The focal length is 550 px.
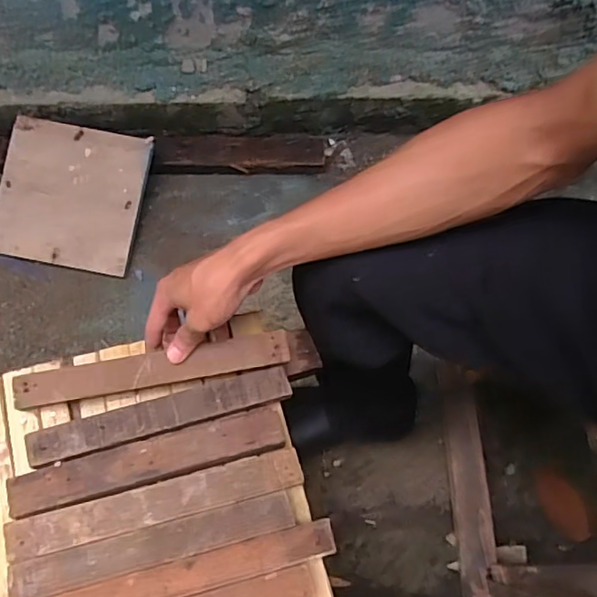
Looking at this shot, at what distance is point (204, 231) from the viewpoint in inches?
39.11

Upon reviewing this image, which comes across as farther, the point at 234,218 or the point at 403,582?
the point at 234,218

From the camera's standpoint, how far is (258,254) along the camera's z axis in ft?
1.404

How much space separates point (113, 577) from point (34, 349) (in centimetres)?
57.5

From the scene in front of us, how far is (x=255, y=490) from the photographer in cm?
47.5

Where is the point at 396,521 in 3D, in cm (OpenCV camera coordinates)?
(15.1, 34.7, 86.3)

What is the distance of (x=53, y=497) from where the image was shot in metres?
0.447

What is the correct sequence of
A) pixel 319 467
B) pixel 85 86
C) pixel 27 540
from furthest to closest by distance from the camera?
pixel 85 86, pixel 319 467, pixel 27 540

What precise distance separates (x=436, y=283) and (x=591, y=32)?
0.855 m

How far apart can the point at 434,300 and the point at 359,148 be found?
714mm

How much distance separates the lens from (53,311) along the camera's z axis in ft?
3.053

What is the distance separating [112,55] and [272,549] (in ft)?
2.857

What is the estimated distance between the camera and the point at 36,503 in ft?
1.456

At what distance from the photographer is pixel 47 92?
962 millimetres

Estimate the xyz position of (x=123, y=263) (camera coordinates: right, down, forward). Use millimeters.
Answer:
(-309, -62, 958)

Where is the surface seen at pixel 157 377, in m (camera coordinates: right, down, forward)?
(-0.128, 0.072, 0.490)

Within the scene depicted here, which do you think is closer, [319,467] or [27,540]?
[27,540]

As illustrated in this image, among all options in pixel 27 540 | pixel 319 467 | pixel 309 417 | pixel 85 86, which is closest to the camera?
pixel 27 540

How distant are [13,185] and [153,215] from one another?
24.7 centimetres

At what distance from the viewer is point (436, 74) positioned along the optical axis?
3.495 ft

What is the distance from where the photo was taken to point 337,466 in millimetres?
882

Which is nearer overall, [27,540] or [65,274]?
[27,540]

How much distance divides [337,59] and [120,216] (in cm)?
48.5
